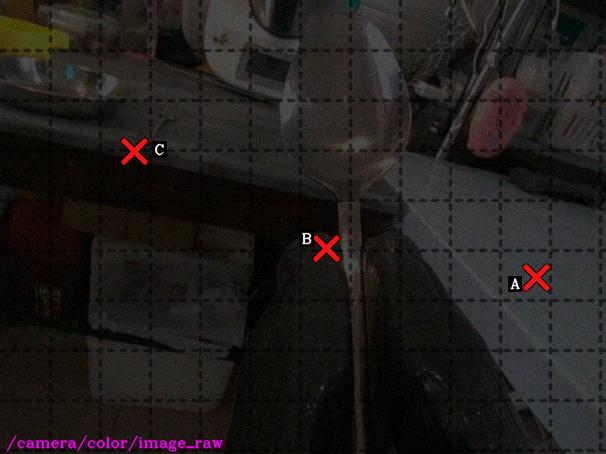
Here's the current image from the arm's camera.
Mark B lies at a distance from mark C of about 42 cm.
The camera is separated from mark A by 42 cm.
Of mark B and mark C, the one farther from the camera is mark C.
